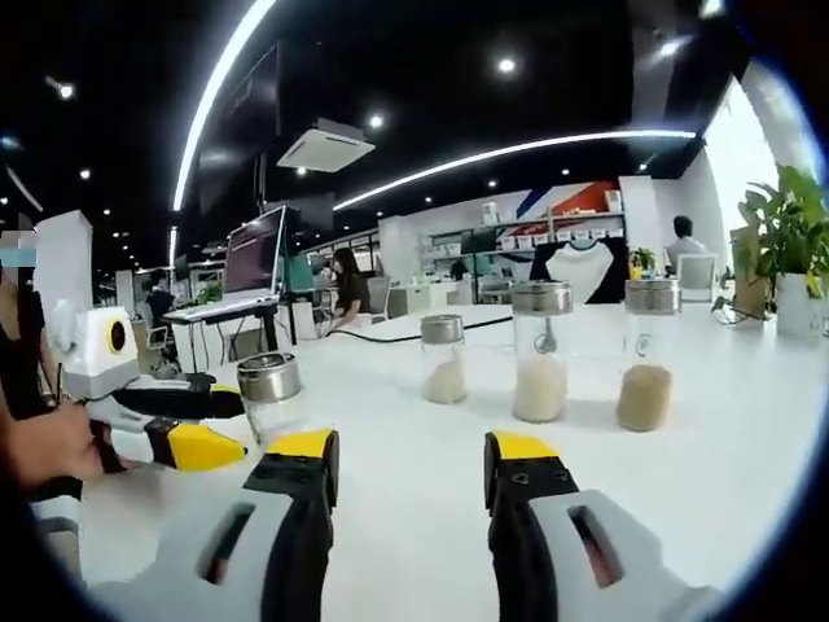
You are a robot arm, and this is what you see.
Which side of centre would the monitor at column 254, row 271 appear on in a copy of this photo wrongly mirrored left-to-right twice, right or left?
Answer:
left
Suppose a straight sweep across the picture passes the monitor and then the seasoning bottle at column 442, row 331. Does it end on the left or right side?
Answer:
right
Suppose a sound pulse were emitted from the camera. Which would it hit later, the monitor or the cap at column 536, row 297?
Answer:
the monitor
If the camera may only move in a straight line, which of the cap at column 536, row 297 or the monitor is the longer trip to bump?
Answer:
the monitor
